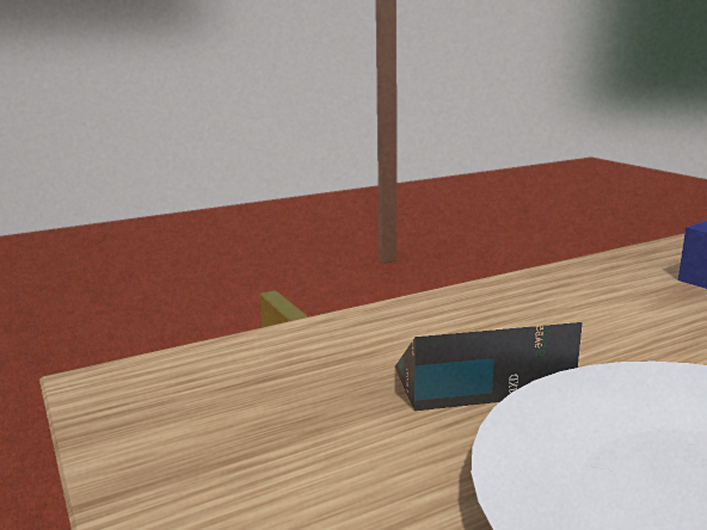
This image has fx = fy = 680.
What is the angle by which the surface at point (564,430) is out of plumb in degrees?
70

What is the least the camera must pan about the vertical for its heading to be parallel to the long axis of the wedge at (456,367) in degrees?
82

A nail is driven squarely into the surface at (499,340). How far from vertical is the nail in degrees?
90

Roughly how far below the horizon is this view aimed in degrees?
19

